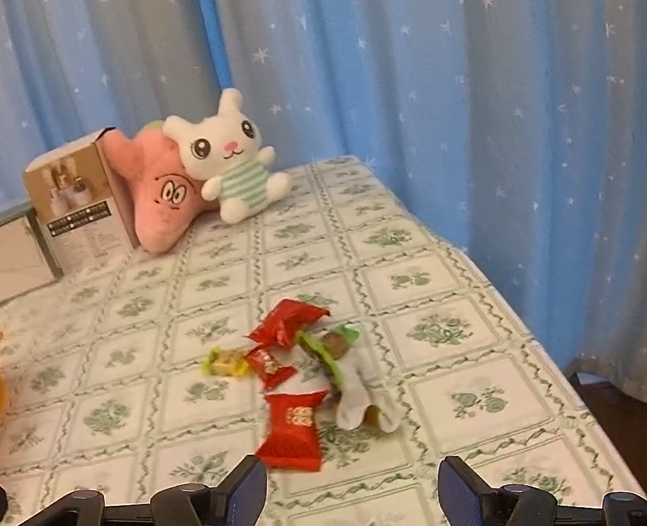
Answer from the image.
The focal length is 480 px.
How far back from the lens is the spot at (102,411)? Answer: 39.8cm, roughly.
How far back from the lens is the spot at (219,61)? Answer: 80.4cm, roughly.
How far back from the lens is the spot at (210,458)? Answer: 32.6cm, roughly.
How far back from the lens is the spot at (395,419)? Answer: 31.4cm, roughly.
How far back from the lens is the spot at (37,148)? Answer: 94.9cm, roughly.
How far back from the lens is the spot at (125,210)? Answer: 70.0cm, roughly.
